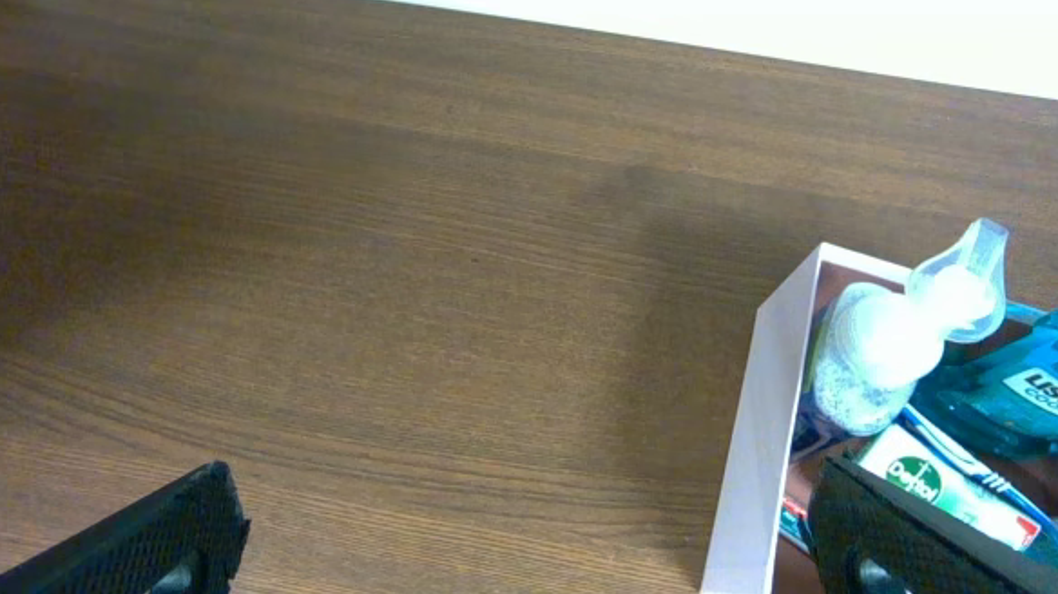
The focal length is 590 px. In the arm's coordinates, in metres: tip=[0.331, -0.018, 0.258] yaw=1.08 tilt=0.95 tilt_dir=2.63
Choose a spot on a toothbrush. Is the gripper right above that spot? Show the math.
Toothbrush: at (941, 444)
Going straight down, the gripper lands at: (511, 567)
Offset right in the picture ≈ 0.250 m
Offset up in the picture ≈ 0.065 m
Picture right, in the arm's axes = (cos(yaw), sin(yaw)) = (cos(1.08), sin(1.08)) = (0.471, 0.882)
Picture up, in the arm's axes = (-sin(yaw), cos(yaw)) = (-0.882, 0.471)
Move = offset right × picture right + offset up × picture up = 0.250 × (0.471, 0.882) + 0.065 × (-0.882, 0.471) = (0.060, 0.251) m
New position = tip + move = (0.331, -0.018) + (0.060, 0.251) = (0.391, 0.233) m
Distance to move = √(0.060² + 0.251²) = 0.258 m
Lined up (within 0.02 m)? 0.258 ≥ 0.02, so no
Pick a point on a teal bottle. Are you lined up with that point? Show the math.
Teal bottle: at (1019, 401)
Going straight down, the gripper lands at: (511, 567)
Offset right in the picture ≈ 0.277 m
Offset up in the picture ≈ 0.082 m
Picture right, in the arm's axes = (cos(yaw), sin(yaw)) = (cos(1.08), sin(1.08)) = (0.471, 0.882)
Picture up, in the arm's axes = (-sin(yaw), cos(yaw)) = (-0.882, 0.471)
Move = offset right × picture right + offset up × picture up = 0.277 × (0.471, 0.882) + 0.082 × (-0.882, 0.471) = (0.058, 0.283) m
New position = tip + move = (0.331, -0.018) + (0.058, 0.283) = (0.389, 0.265) m
Distance to move = √(0.058² + 0.283²) = 0.289 m
Lined up (within 0.02 m)? 0.289 ≥ 0.02, so no
